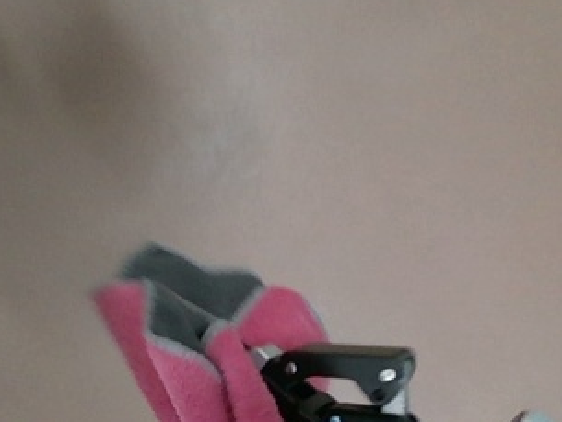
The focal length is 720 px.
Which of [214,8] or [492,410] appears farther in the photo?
[492,410]

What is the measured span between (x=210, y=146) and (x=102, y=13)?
0.129 m

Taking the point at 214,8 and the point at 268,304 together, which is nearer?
the point at 268,304

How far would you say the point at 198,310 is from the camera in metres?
0.314

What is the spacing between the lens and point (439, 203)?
0.707 meters

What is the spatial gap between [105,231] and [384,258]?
0.280 m

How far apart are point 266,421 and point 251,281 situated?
0.087 meters

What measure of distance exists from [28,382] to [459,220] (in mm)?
441

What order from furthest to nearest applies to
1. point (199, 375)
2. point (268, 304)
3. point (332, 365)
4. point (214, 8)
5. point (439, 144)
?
point (439, 144), point (214, 8), point (268, 304), point (332, 365), point (199, 375)

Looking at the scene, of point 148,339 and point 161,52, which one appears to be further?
point 161,52

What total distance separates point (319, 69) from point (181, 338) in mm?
345

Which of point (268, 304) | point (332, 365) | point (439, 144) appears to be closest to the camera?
point (332, 365)

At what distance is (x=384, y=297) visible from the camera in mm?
741

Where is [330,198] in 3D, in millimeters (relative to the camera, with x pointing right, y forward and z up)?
(45, 651, 10)

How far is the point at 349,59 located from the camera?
593 millimetres

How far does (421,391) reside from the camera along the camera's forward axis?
843 millimetres

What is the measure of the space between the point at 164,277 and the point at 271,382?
0.072 m

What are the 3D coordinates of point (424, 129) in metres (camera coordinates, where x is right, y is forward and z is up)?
(0.130, 0.656, 0.072)

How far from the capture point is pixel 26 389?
2.040 ft

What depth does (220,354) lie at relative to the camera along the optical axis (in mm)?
289

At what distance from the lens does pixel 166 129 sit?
561 millimetres

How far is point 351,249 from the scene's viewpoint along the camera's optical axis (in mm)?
691

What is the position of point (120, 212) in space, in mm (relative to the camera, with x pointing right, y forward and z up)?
(-127, 577, -3)
